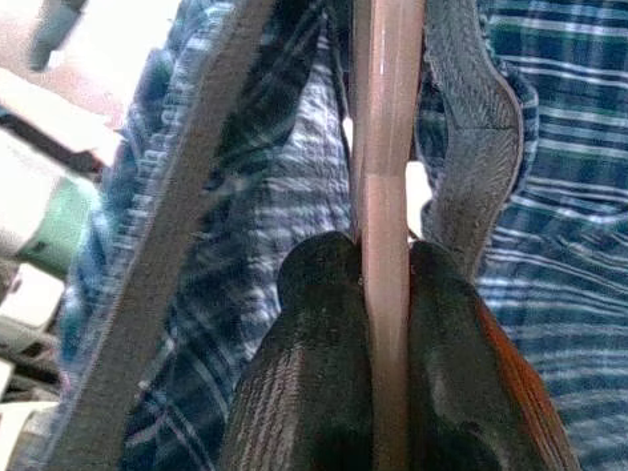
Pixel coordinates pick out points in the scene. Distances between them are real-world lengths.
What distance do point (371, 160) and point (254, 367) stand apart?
0.034 metres

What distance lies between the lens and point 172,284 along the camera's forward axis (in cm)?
9.0

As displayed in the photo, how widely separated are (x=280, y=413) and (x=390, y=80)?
0.047 metres

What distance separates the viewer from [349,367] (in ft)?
0.202

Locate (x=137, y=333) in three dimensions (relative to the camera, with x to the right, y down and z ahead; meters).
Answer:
(-0.029, 0.016, 0.089)

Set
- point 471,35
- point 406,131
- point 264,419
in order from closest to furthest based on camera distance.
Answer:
point 264,419, point 406,131, point 471,35

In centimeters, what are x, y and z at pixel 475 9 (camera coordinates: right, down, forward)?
(3.2, -4.4, 10.5)

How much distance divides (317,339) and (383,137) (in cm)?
3.2

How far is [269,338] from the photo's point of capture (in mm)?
68

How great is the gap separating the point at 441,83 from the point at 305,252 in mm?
59

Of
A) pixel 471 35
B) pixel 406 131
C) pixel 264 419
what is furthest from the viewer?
pixel 471 35

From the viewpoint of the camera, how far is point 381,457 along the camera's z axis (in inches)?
2.50

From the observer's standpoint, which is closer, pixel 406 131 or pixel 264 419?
pixel 264 419

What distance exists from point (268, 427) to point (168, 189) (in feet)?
0.151

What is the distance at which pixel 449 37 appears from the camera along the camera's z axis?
11.2cm

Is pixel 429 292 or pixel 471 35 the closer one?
pixel 429 292

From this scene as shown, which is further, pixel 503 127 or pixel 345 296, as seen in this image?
pixel 503 127

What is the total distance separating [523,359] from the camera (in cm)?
6.4

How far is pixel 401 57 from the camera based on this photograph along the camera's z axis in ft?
0.245

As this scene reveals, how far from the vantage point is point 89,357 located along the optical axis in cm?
8.9

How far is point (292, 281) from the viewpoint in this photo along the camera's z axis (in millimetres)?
77

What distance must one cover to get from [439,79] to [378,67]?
0.164 feet

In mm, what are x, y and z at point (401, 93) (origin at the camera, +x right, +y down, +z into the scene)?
(12, -20, 76)
